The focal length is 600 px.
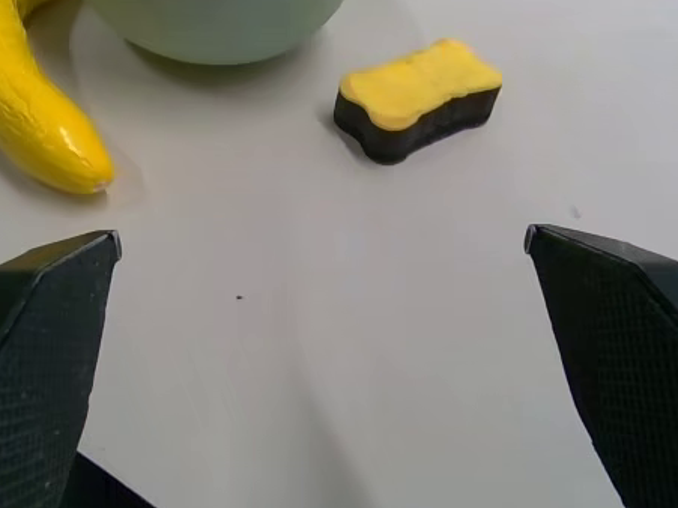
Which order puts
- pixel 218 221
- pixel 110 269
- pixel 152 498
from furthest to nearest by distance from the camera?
pixel 218 221
pixel 152 498
pixel 110 269

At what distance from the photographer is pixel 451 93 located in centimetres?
23.9

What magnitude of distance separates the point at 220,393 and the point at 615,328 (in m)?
0.121

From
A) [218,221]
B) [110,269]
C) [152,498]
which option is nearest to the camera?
[110,269]

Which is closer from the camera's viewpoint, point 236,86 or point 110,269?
point 110,269

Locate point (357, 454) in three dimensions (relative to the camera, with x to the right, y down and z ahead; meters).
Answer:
(0.005, 0.056, 0.169)

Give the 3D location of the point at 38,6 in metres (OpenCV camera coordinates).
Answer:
(-0.129, -0.107, 0.241)

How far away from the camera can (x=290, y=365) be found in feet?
0.598

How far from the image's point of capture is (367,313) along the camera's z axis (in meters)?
0.197

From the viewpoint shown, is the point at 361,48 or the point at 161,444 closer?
the point at 161,444

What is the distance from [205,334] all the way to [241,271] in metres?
0.026

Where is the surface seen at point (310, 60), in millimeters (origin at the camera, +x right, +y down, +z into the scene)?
(-13, -90, 273)

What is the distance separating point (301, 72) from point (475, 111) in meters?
0.080

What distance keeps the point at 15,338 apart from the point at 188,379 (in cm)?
11.4

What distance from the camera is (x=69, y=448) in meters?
0.077

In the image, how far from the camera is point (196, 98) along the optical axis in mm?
246

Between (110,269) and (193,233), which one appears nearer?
(110,269)

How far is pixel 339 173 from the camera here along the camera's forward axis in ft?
0.768

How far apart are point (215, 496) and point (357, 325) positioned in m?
0.067

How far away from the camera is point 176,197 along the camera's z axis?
21.4 cm

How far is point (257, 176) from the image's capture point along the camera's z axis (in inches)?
8.92

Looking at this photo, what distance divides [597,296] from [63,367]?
0.072 metres

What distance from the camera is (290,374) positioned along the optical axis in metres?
0.180
